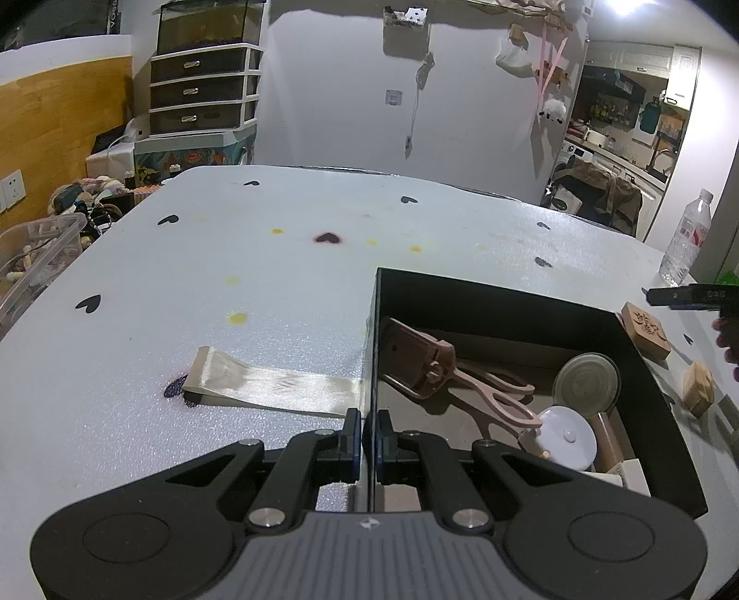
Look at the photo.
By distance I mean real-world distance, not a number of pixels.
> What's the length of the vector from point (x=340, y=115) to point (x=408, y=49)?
0.344 m
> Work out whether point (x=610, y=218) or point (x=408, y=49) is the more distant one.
point (x=610, y=218)
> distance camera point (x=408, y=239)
0.407 m
